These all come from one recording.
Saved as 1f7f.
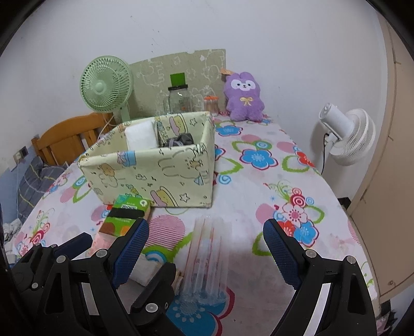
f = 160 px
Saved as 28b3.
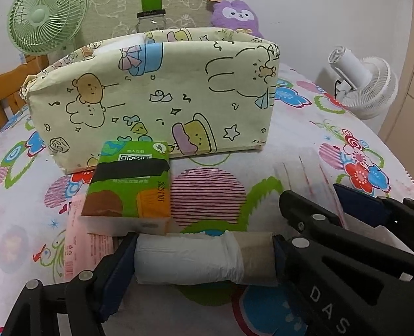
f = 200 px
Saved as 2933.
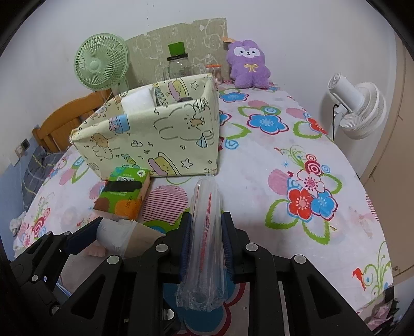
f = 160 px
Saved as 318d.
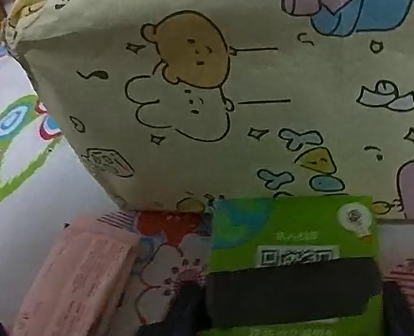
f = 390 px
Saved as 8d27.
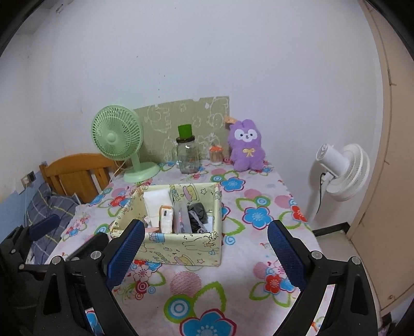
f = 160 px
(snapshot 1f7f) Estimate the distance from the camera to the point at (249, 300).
Around 4.6 inches.
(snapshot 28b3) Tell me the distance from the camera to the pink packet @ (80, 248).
Depth: 4.0 inches.
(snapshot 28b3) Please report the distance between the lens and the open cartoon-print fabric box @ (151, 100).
Depth: 5.1 inches.
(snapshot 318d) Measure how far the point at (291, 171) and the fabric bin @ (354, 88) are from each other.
~1.5 inches
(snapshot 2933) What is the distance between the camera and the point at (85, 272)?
Maybe 4.8 inches.
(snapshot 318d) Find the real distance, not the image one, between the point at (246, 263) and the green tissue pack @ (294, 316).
Around 0.8 inches.
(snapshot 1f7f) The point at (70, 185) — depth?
Roughly 11.9 inches from the viewpoint.
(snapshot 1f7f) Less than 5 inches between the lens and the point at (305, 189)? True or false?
false
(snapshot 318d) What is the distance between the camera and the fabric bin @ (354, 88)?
It's about 3.5 inches away.
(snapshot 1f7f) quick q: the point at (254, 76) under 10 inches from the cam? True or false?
false
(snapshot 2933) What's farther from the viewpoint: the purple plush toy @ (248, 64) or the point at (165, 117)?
the purple plush toy @ (248, 64)
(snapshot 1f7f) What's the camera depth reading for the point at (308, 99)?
Roughly 22.0 inches from the viewpoint.
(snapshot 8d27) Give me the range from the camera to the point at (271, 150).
I'd say 27.4 inches.
